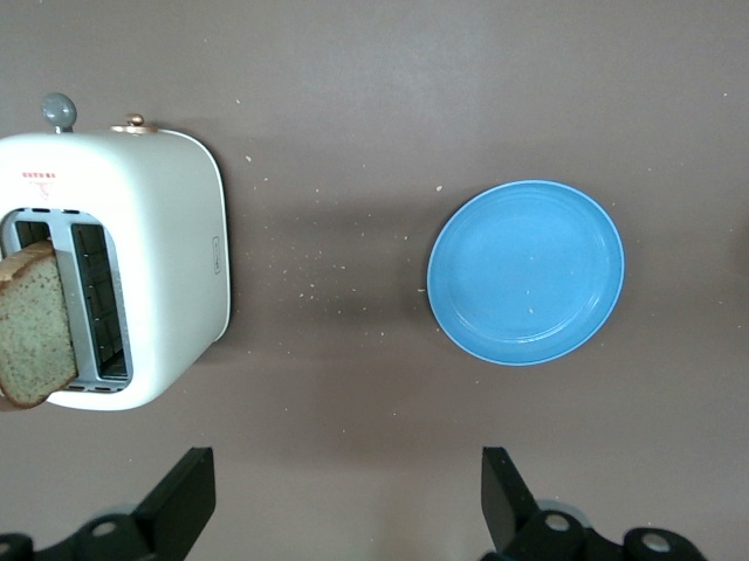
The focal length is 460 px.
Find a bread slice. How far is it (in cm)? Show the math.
Location: (38, 359)
Opposite edges: (38, 242), (38, 403)
Span in pixels = 403 - 242 = 161 px
True span ~ 11.8 cm
Depth = focal length * true span / span in pixels = 460 * 11.8 / 161 = 33.7 cm
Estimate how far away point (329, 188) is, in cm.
46.8
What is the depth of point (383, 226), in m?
0.478
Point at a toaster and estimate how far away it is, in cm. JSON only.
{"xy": [125, 198], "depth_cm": 31.7}
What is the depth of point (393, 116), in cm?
44.3
